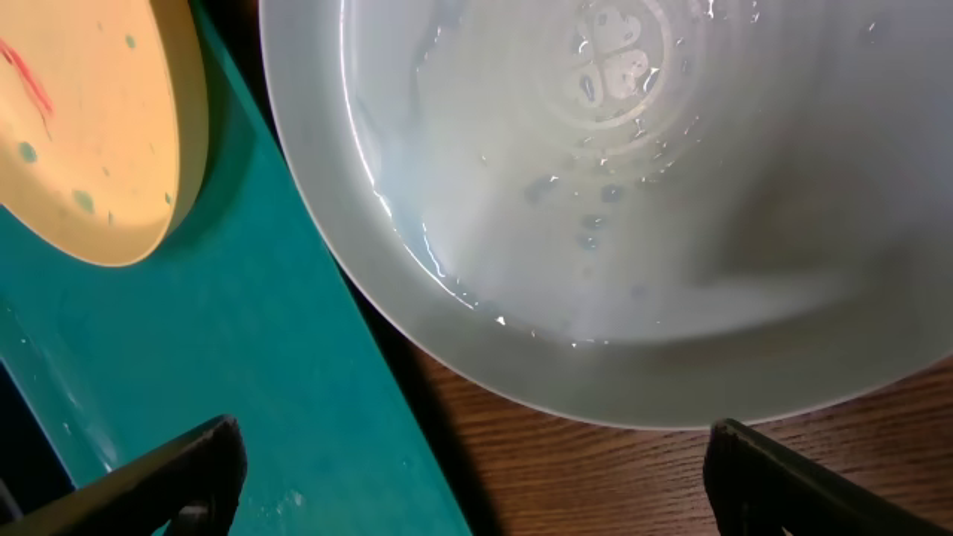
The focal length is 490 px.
<question>Considering only the image's vertical axis, to reach the turquoise tray at 186,337, which way does the plate at 104,106 need to move?</question>
<answer>down</answer>
<question>Looking across the image horizontally, which side of the plate at 104,106 are the gripper fingers on?</question>
<answer>right</answer>
<question>Quick check: is the turquoise tray at 186,337 to the left of the end effector? (Y/N)</question>
<answer>Y.</answer>
